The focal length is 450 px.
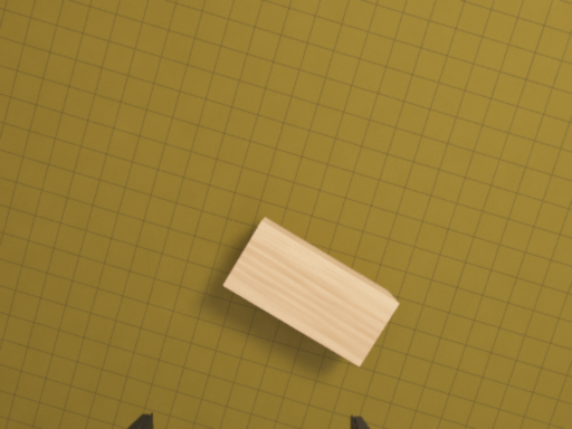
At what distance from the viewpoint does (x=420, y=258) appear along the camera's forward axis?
235 millimetres

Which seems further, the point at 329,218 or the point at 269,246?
the point at 329,218

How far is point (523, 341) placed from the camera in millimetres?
236

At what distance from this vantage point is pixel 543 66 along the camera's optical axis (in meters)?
0.227

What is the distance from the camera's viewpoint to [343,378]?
23.9cm

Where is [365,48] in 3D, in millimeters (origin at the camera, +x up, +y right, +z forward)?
(84, 41, 228)

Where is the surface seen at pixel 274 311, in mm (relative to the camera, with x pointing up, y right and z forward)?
(-46, -6, 211)

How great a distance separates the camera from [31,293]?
0.785 ft

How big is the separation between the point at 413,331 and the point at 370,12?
166 millimetres

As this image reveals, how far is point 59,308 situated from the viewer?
0.240 m

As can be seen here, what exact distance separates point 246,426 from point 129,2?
23.0cm

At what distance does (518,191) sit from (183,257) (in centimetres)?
17.8

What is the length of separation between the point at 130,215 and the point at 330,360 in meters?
0.131

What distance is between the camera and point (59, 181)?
23.5 cm

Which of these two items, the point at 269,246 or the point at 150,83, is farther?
the point at 150,83

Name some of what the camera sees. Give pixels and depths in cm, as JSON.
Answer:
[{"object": "block", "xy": [312, 292], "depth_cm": 21.1}]

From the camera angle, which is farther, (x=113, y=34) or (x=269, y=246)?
(x=113, y=34)

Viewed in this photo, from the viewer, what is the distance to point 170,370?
0.241 metres
